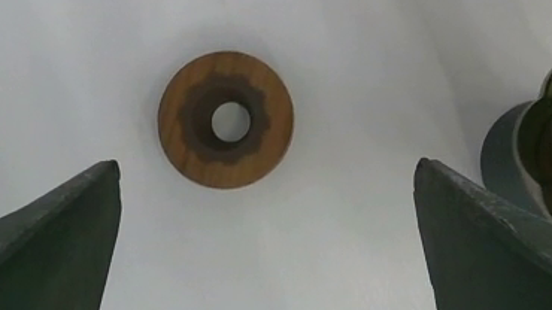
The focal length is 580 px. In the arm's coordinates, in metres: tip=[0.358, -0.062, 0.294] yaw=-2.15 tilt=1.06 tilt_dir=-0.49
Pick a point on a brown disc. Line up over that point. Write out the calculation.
Brown disc: at (211, 82)
Going straight down, the gripper lands at: (337, 193)
Offset right in the image: about -0.087 m
Offset up in the image: about 0.080 m
Image right, in the arm's axes = (cos(yaw), sin(yaw)) = (cos(-2.15), sin(-2.15)) = (-0.547, -0.837)
Image up, in the arm's axes = (-sin(yaw), cos(yaw)) = (0.837, -0.547)
Move = offset right * image right + offset up * image up = -0.087 * (-0.547, -0.837) + 0.080 * (0.837, -0.547) = (0.115, 0.029) m
Goal = tip + move = (0.358, -0.062) + (0.115, 0.029) = (0.473, -0.033) m
Distance to move = sqrt(0.115^2 + 0.029^2) = 0.119 m
Lined up already (within 0.02 m)? 0.119 >= 0.02, so no
